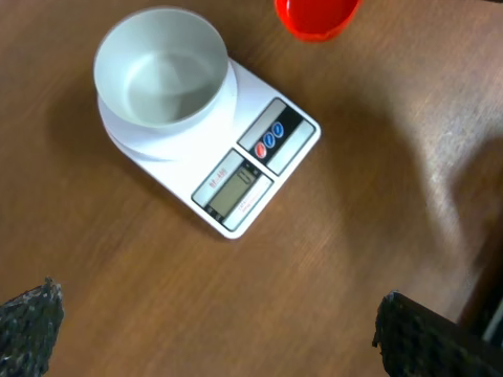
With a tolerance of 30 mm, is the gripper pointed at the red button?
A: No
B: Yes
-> A
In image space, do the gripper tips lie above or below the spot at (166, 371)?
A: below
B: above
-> B
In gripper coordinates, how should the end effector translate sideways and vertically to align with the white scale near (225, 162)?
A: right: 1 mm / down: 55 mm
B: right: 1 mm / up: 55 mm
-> A
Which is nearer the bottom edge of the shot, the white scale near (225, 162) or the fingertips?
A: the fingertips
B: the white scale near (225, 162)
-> A
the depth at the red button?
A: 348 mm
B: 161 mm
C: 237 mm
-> A
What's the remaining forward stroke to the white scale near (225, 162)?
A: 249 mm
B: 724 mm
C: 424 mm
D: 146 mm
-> A
